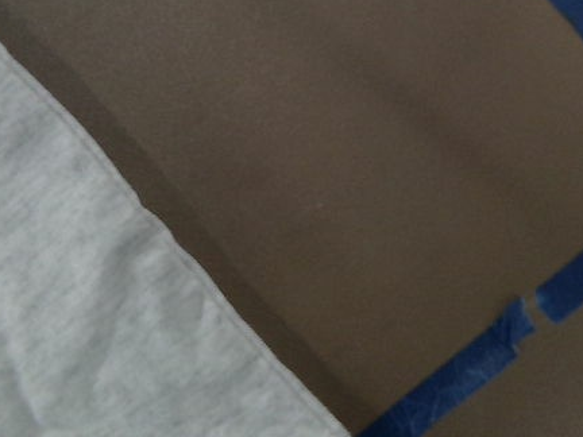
Camera-to-point (49, 43) range, in cm? Leave out the unit.
=> 16.5
How far into the scene is point (282, 343), counting from the camera, in cm? Leave out the unit.
=> 16.4
Distance between point (284, 88) and point (342, 26) please
Measure in cm. Leave out the unit.
=> 2.3
What depth does the camera see point (284, 88) at, in cm? Leave out the unit.
=> 16.6
Work out how far point (220, 185) is from the camera's viewpoint. Measure in cm. Leave out the unit.
=> 16.5
